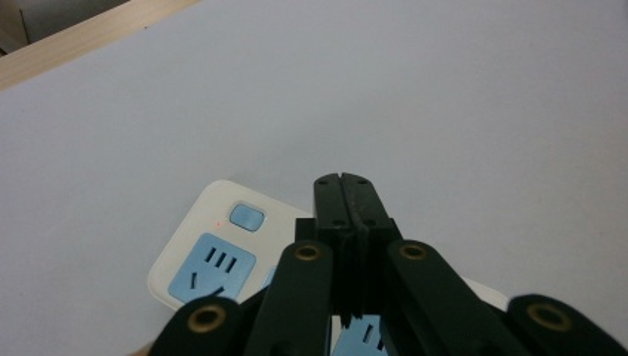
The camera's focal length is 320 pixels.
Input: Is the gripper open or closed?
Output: The gripper looks closed, with its two fingers together.
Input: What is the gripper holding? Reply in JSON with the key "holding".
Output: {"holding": null}
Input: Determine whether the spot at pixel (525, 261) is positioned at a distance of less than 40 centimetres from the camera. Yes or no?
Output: yes
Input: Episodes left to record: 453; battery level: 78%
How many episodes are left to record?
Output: There are 453 episodes left to record.
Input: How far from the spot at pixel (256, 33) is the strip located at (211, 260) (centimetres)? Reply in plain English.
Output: From the strip located at (211, 260) to the spot at pixel (256, 33) it is 21.5 centimetres.
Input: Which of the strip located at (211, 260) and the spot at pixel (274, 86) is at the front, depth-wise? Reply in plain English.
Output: Comparing the strip located at (211, 260) with the spot at pixel (274, 86), the nearer to the camera is the strip located at (211, 260).
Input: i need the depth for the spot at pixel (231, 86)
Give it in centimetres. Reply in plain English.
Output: The spot at pixel (231, 86) appears at a camera distance of 26.2 centimetres.
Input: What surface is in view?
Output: It is a plain, pale grey surface with a light wooden edge at one corner.
